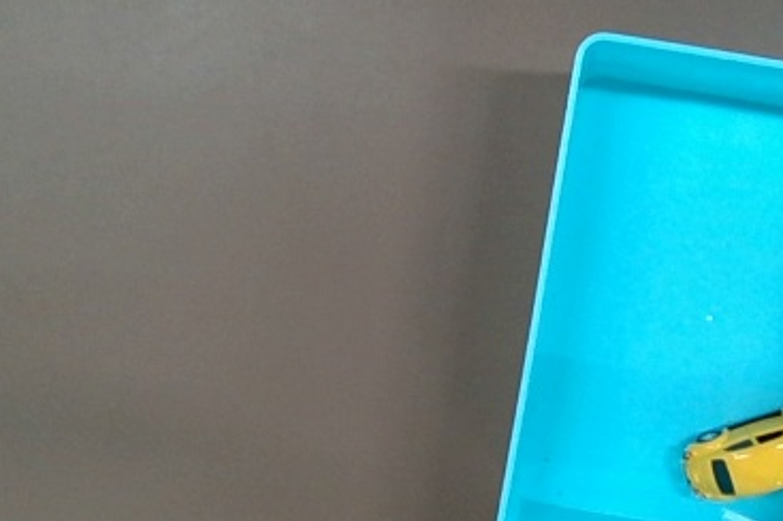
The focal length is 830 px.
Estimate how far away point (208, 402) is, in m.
0.59
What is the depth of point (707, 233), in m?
0.56
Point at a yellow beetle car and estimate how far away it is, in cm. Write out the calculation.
Pixel: (764, 451)
Edge pixels: (752, 422), (776, 492)
Size in the image = sqrt((776 - 752)**2 + (492 - 422)**2) = 74 px
True size ~ 4.8 cm
Distance = focal length * true size / size in the image = 830 * 4.8 / 74 = 53.8 cm
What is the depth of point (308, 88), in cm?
55.5
